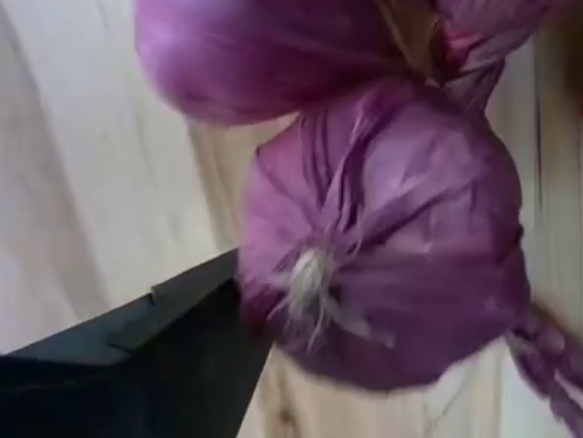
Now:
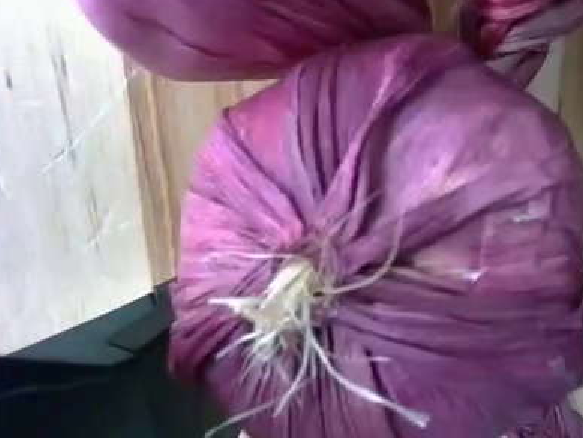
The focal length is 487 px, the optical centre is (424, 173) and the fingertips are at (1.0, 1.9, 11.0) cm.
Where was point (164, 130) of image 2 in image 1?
[219, 161]
